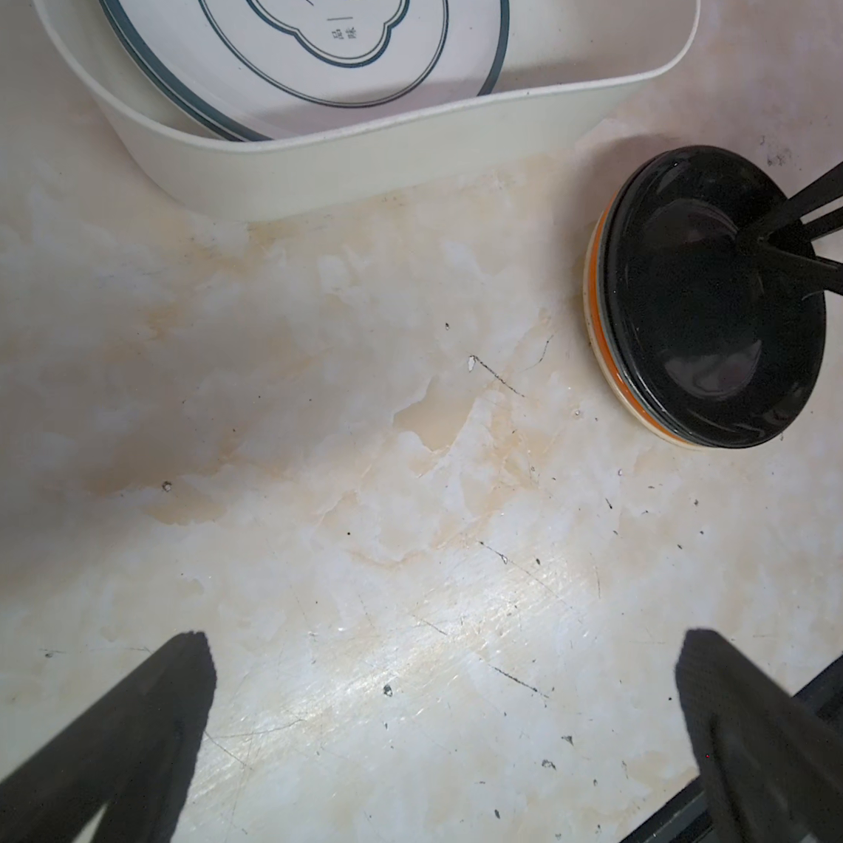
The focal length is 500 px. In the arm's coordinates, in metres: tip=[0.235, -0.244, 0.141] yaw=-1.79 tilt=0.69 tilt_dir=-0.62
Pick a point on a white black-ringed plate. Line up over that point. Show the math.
White black-ringed plate: at (307, 29)
Going straight down, the gripper lands at: (341, 557)
Error right in the picture: about -0.023 m
Error up in the picture: about 0.222 m
Picture right, in the arm's axes = (cos(yaw), sin(yaw)) = (cos(-1.79), sin(-1.79)) = (-0.217, -0.976)
Picture up, in the arm's axes = (-sin(yaw), cos(yaw)) = (0.976, -0.217)
Move = error right * picture right + error up * picture up = -0.023 * (-0.217, -0.976) + 0.222 * (0.976, -0.217) = (0.222, -0.026) m
Goal = tip + move = (0.235, -0.244) + (0.222, -0.026) = (0.457, -0.270) m
Distance to move = sqrt(0.222^2 + (-0.026)^2) = 0.224 m
Lined up before moving (within 0.02 m)? 0.224 >= 0.02, so no
